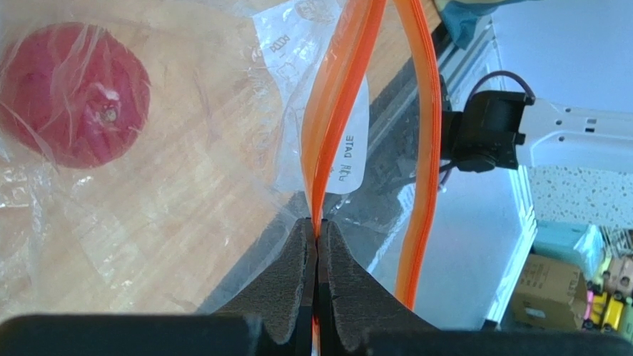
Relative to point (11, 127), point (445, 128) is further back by 28.9 cm.
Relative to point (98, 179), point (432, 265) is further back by 38.4 cm.
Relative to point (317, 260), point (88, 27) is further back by 18.2 cm.
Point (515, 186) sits 94.7 cm from the camera.
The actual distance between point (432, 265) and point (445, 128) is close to 23.9 cm.
